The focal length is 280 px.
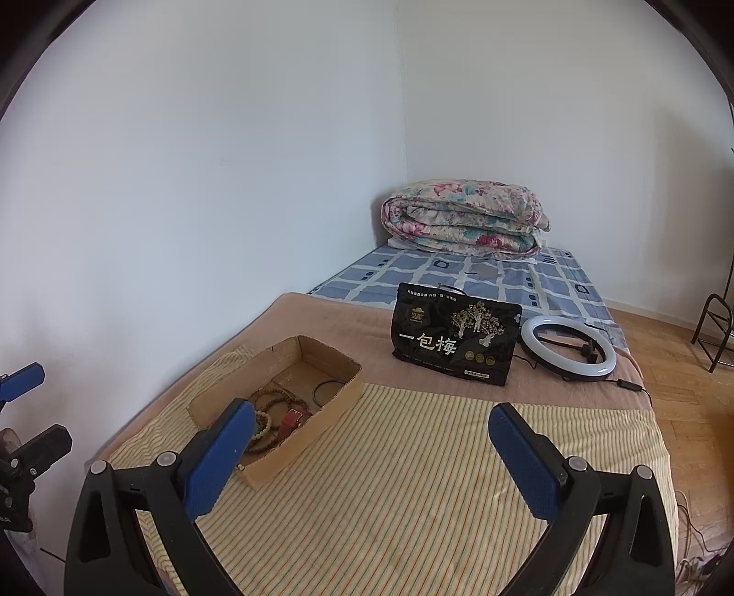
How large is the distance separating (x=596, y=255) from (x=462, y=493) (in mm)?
1669

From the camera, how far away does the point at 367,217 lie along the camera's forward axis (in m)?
1.218

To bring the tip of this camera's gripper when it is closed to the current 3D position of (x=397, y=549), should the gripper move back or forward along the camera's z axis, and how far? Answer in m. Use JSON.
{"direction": "forward", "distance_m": 0.114}

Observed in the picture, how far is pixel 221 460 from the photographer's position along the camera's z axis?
0.077m

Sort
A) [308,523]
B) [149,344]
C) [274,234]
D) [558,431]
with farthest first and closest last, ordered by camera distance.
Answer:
1. [274,234]
2. [149,344]
3. [558,431]
4. [308,523]

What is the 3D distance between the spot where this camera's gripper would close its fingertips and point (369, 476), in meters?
0.272

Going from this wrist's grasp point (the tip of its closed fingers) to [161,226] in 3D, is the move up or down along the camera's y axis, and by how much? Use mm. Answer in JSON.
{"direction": "up", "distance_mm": 220}

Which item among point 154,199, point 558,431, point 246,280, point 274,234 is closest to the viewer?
point 558,431

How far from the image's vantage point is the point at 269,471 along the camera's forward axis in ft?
1.053

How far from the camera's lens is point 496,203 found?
0.997 m

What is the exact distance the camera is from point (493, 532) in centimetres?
24.3

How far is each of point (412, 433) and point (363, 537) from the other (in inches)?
6.99

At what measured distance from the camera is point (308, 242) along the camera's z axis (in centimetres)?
88.4

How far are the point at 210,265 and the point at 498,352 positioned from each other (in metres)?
0.628

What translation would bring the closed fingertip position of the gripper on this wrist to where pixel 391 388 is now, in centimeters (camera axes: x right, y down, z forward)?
(3.8, 8.6, 35.5)

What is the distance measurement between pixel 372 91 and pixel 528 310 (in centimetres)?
116.0

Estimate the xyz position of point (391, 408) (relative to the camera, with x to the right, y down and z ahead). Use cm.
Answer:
(3.7, 14.8, 44.7)

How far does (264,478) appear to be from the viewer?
31.7cm

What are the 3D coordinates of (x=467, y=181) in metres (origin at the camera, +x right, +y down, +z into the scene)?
(0.452, -0.628, 1.135)

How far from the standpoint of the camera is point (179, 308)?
1.678ft

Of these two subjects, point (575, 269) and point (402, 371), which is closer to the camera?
point (402, 371)

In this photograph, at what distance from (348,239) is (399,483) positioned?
95.5 centimetres

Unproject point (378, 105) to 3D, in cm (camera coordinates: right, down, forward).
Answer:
(4.4, -103.0, 107.9)

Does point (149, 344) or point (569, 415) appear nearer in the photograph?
point (569, 415)

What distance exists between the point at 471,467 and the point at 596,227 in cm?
162.3

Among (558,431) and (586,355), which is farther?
(586,355)

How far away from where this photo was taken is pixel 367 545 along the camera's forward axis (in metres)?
0.250
